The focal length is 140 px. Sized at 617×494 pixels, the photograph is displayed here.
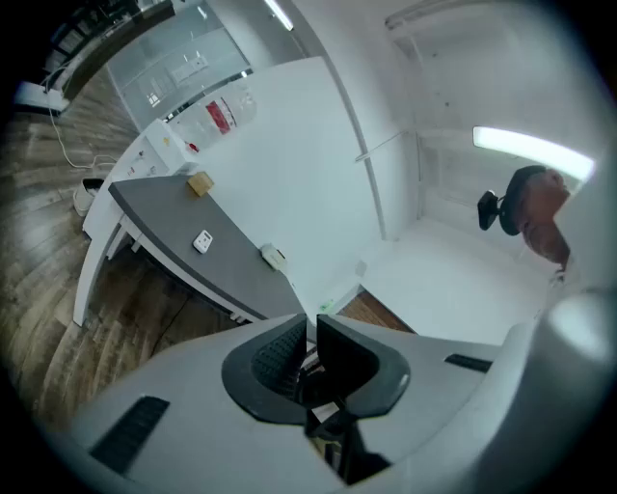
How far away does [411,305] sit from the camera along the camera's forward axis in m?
1.238

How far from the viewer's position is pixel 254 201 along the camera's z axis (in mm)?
1045

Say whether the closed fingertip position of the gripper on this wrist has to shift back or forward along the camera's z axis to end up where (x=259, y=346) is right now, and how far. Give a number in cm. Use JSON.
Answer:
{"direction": "back", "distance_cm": 4.9}

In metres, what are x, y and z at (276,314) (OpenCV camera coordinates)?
(-0.152, 0.304, 0.590)

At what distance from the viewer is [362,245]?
169.3cm

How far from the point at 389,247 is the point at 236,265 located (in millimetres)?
1922

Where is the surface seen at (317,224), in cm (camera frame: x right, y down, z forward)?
(6.2, -19.0, 134.2)

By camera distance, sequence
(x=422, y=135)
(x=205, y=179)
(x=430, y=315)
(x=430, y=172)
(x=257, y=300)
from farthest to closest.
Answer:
(x=430, y=172), (x=422, y=135), (x=430, y=315), (x=205, y=179), (x=257, y=300)

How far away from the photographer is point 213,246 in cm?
51.9

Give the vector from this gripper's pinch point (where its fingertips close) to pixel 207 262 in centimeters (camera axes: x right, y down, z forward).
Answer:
(-34.3, 0.6, 30.2)

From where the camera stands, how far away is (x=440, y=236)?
5.013 ft

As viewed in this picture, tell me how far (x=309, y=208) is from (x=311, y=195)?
0.390 ft

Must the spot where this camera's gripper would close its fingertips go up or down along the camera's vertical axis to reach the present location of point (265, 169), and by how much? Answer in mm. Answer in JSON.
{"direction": "up", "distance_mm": 619}

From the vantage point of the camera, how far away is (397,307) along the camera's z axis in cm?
130.5

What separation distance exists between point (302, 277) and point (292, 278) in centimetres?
10.5

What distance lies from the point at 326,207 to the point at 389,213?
0.887 metres

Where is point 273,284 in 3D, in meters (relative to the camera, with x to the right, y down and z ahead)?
(-0.233, 0.244, 0.864)

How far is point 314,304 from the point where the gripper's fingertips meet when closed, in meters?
1.719

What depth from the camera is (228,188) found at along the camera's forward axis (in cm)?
93.2

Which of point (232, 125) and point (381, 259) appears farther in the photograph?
point (381, 259)

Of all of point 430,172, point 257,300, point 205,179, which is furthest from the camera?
point 430,172

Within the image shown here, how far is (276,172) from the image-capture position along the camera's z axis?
3.389ft

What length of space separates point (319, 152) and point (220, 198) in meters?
0.870

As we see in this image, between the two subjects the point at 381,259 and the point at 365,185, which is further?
the point at 381,259

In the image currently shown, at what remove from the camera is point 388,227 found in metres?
1.720

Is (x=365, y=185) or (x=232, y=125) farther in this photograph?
(x=365, y=185)

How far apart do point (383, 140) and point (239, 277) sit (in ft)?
5.769
